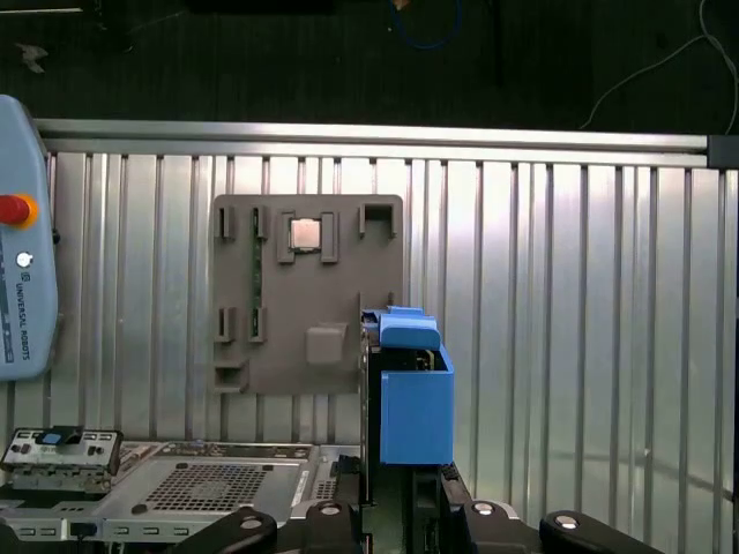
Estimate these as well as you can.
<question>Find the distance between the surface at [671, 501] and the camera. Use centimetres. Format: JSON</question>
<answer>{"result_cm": 50.8}</answer>
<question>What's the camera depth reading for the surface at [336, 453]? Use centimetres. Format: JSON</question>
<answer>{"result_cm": 49.1}</answer>
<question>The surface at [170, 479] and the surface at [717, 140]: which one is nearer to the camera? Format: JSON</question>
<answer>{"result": "surface at [170, 479]"}</answer>
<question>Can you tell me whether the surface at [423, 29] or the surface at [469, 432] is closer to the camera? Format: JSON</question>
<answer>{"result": "surface at [469, 432]"}</answer>
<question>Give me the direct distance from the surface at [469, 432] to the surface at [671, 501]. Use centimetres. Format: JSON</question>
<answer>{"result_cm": 24.2}</answer>
